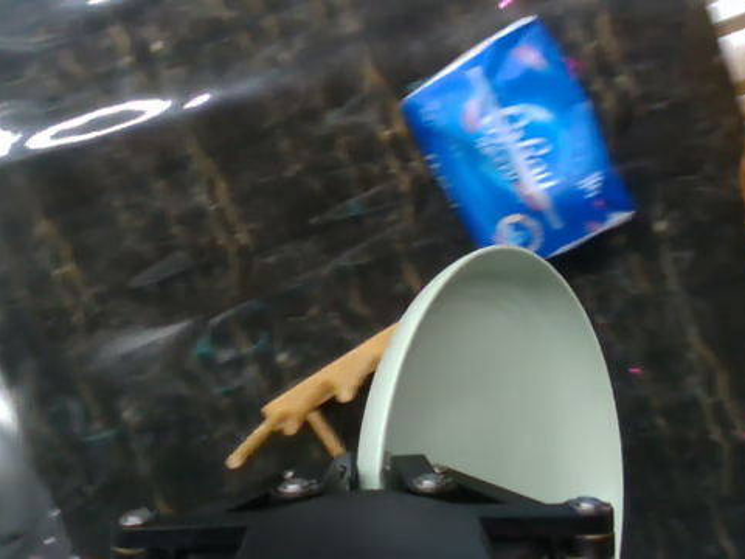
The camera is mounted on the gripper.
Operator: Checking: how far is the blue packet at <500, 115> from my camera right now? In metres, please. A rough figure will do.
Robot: 0.44
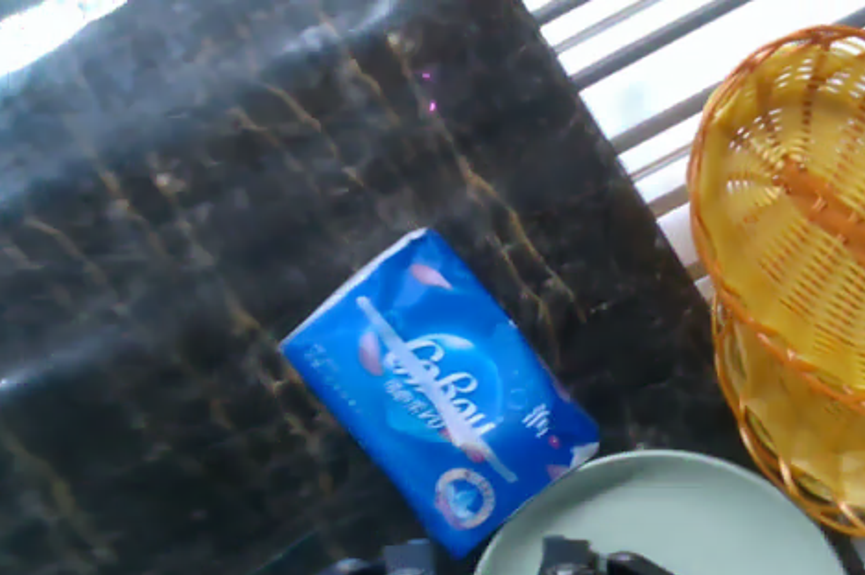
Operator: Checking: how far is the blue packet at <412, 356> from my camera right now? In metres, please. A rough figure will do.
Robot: 0.41
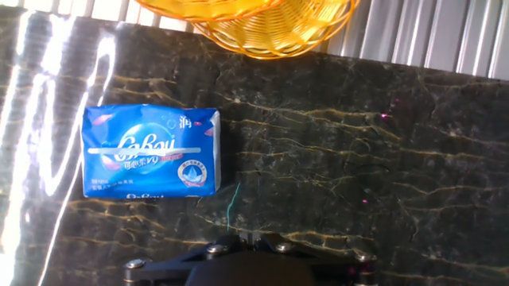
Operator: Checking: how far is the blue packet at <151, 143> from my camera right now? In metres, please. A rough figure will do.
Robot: 0.38
